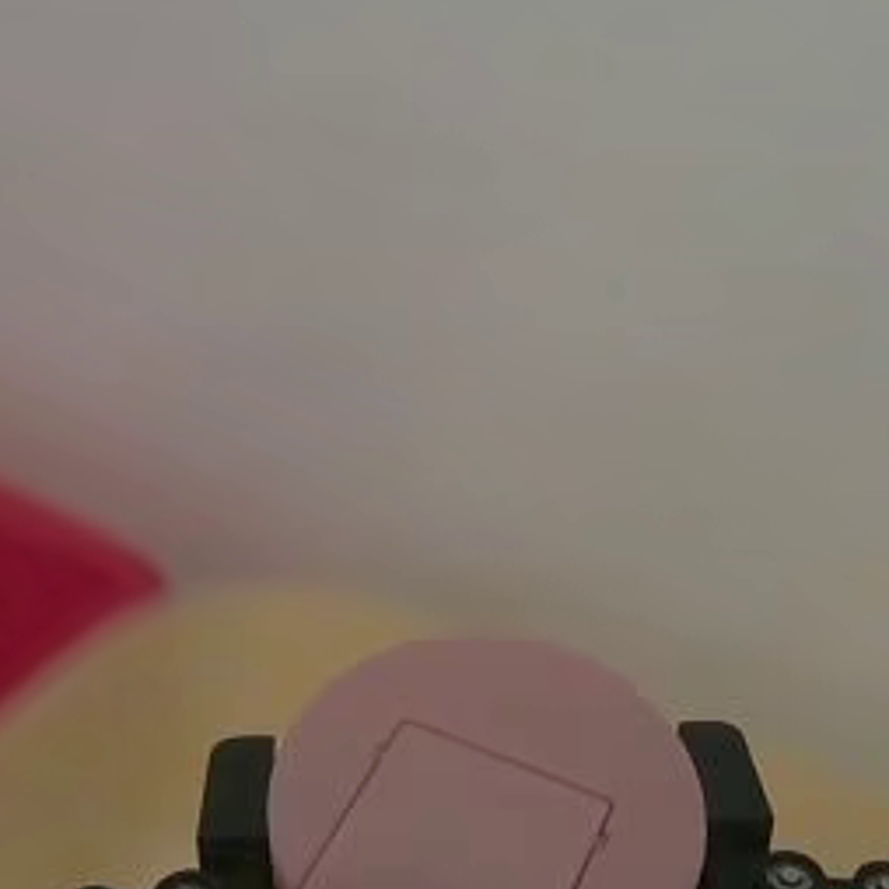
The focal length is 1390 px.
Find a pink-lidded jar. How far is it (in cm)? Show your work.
Position in the image: (467, 841)
Edges: (275, 861), (705, 844)
Size in the image = √((705 - 275)² + (861 - 844)²) = 430 px
Real size ≈ 4.6 cm
Depth = focal length · real size / size in the image = 1390 · 4.6 / 430 = 14.9 cm
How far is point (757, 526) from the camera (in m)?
0.340
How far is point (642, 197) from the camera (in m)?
0.316
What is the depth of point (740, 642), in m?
0.355
